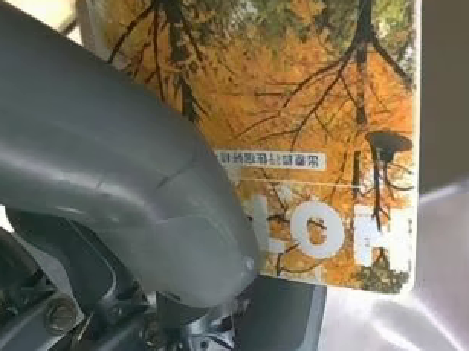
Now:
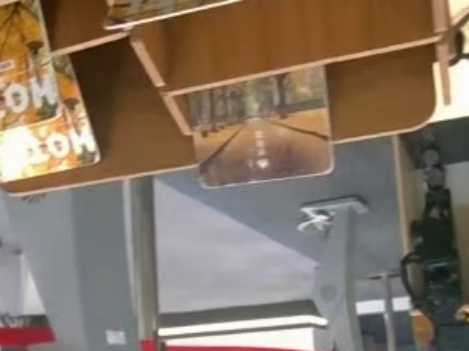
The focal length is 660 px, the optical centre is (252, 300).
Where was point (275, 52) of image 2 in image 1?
out of view
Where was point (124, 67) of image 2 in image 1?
out of view
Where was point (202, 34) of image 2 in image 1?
out of view
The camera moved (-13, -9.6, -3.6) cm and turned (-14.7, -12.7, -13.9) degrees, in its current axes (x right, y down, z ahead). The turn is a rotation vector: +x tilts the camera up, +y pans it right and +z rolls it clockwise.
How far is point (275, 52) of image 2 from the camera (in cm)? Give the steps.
Same point in image 1: out of view, so can't triangulate
Depth by eye ≈ 22.8 cm
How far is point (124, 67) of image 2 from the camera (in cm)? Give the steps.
Same point in image 1: out of view, so can't triangulate
Depth by eye ≈ 28.4 cm
